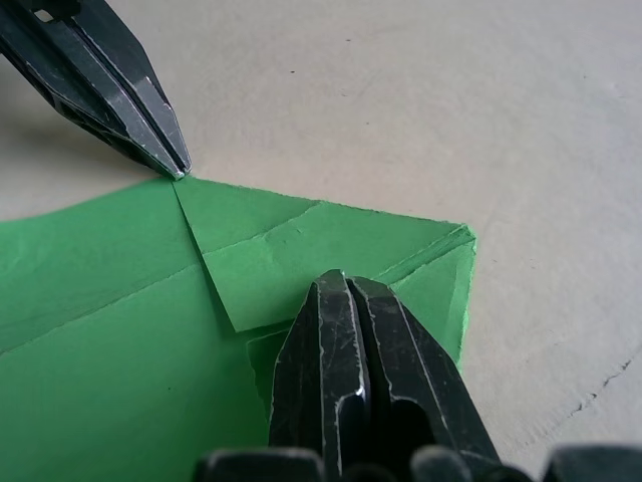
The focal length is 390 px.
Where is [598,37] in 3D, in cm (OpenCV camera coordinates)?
(11.3, -8.2, 15.8)

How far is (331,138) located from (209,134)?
4.5 cm

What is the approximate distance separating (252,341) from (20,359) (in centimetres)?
6.0

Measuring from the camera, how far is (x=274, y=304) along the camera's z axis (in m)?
0.103

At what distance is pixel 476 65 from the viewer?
15.2cm

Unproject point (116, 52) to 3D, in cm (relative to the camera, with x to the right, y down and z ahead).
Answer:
(-6.1, -5.5, 11.6)

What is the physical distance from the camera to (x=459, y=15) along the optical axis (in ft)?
0.561

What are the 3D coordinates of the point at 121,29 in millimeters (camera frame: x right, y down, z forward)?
(-61, -64, 119)

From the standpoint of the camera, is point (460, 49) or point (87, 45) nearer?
point (87, 45)

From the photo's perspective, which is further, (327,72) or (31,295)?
(327,72)

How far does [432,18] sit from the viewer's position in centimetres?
17.1

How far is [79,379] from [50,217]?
57mm

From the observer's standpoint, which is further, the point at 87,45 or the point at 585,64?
the point at 585,64

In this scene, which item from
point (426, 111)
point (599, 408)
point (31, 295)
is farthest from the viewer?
point (426, 111)

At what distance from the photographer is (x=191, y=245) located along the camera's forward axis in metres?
0.114

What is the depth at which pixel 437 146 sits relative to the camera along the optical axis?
0.131m

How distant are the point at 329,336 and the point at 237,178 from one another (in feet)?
0.259

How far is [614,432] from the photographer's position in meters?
0.086

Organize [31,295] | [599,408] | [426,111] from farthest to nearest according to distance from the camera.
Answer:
[426,111] → [31,295] → [599,408]

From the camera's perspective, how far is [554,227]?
0.371ft

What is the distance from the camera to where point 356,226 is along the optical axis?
115 millimetres

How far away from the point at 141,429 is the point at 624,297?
125 mm

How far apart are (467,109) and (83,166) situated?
138 mm
